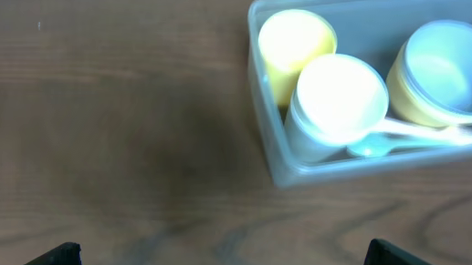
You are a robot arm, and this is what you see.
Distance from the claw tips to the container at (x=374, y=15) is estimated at 35.3cm.
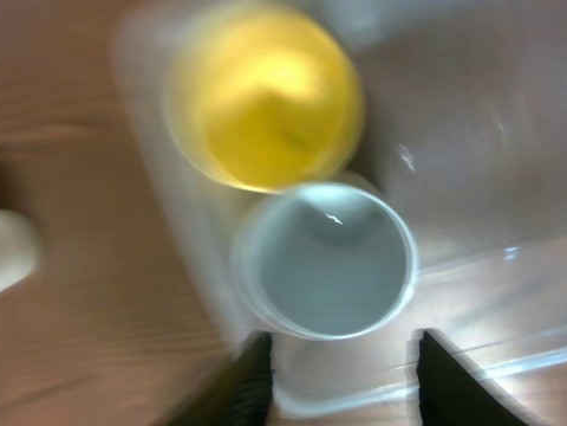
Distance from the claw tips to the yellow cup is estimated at 17.3cm.
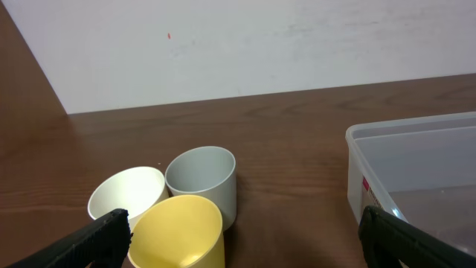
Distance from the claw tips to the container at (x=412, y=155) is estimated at 27.7cm.
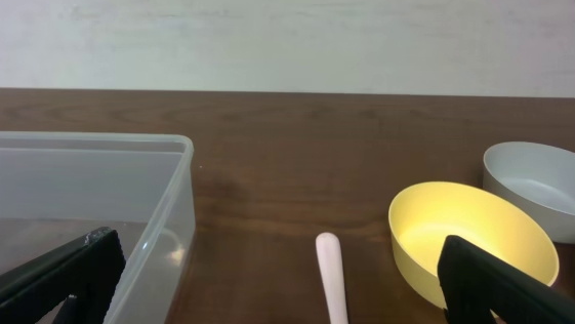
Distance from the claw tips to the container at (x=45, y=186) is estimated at 34.1cm.
